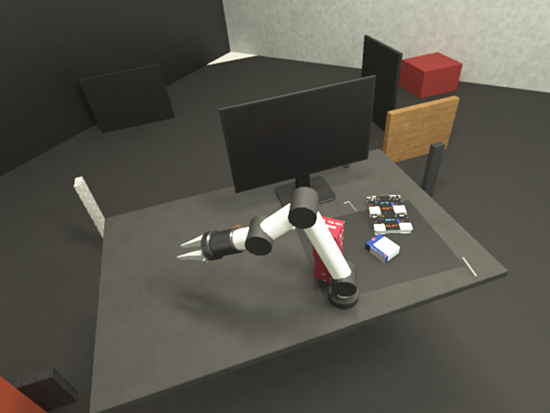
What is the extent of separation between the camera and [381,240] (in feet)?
4.02

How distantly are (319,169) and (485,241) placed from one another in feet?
4.77

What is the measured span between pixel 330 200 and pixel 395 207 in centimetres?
24.9

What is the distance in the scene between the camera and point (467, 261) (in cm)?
116.3

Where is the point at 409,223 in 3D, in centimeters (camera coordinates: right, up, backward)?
(47.9, -6.0, -128.9)

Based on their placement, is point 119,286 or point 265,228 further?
point 119,286

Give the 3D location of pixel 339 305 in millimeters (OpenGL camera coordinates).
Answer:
(188, -291, -1060)

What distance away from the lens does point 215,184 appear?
2.95 meters

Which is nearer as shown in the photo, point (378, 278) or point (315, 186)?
point (378, 278)

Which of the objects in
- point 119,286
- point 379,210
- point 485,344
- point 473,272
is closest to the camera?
point 473,272

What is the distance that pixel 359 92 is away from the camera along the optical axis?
1.27 metres

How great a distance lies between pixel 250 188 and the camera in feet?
4.54

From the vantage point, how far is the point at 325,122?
1.31m

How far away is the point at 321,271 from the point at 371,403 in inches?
34.35

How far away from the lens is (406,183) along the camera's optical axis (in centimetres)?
148.9

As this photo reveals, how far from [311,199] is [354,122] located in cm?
60.1

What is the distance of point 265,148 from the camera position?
1.30m
